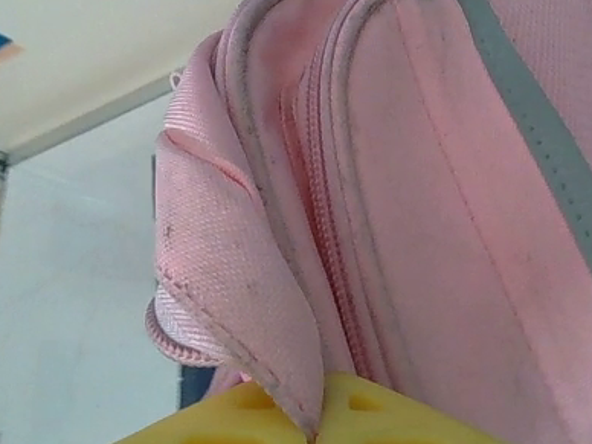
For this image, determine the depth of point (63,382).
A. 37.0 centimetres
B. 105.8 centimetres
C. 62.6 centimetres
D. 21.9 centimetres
C
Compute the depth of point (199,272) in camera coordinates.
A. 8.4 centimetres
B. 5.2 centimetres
A
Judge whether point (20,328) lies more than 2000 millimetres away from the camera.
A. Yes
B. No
B
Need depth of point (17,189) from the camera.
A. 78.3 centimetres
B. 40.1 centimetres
A
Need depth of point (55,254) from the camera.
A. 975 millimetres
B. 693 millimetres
B
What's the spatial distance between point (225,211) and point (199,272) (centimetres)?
1.1 centimetres.
